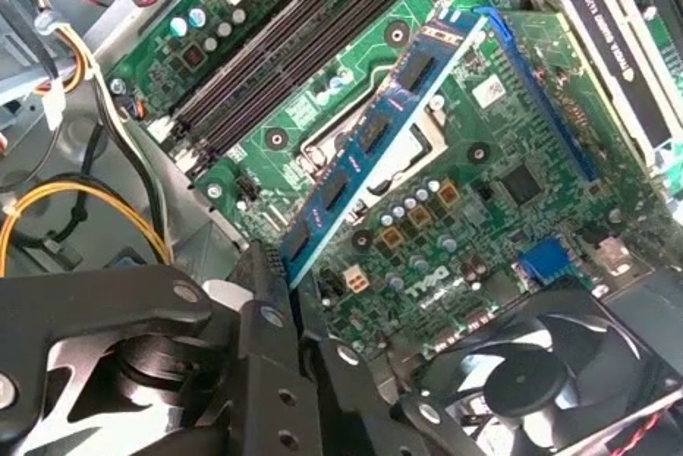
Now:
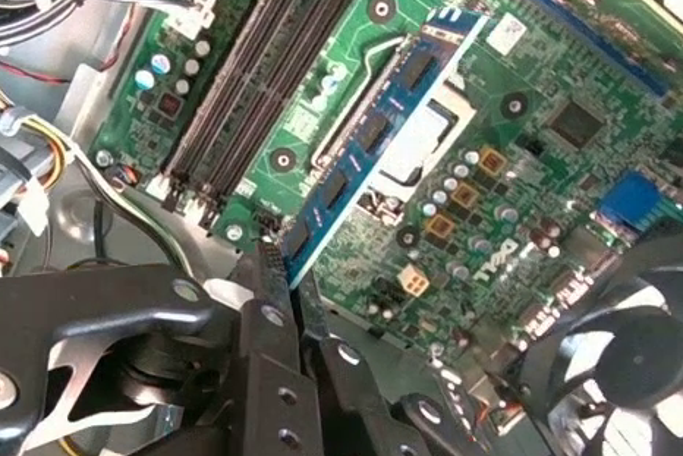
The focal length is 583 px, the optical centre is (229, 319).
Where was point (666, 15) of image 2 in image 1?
[611, 109]
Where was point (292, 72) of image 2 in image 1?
[307, 64]
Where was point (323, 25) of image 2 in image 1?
[347, 31]
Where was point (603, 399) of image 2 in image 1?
[483, 410]
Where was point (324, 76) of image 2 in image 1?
[333, 77]
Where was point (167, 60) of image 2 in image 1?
[204, 17]
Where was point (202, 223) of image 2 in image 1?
[189, 173]
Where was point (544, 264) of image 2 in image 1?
[465, 296]
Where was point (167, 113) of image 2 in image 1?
[189, 64]
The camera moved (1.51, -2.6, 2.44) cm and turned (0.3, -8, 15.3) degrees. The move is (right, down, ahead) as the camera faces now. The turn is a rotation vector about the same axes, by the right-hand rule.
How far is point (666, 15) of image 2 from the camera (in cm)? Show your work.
Match in image 1: (611, 109)
Lens distortion: small
With the camera's turn undone = (611, 109) rotated by (-0.3, 8, -15.3) degrees = (658, -23)
Shift in y = -23 - 15 = -38 px
Pixels from centre = -23 - 319 = -342 px
Depth = (focal length · move down - pixels from centre · move ahead) / shift = (583 · (-2.6) - (-342) · 2.44) / (-38) = (-1515.8 - (-834.48)) / (-38) = -681.32 / (-38) = 17.9 cm
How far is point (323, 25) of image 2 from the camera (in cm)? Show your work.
Match in image 1: (347, 31)
Lens distortion: small
With the camera's turn undone = (347, 31) rotated by (-0.3, 8, -15.3) degrees = (350, -6)
Shift in y = -6 - 25 = -31 px
Pixels from centre = -6 - 319 = -325 px
Depth = (focal length · move down - pixels from centre · move ahead) / shift = (583 · (-2.6) - (-325) · 2.44) / (-31) = (-1515.8 - (-793)) / (-31) = -722.8 / (-31) = 23.3 cm
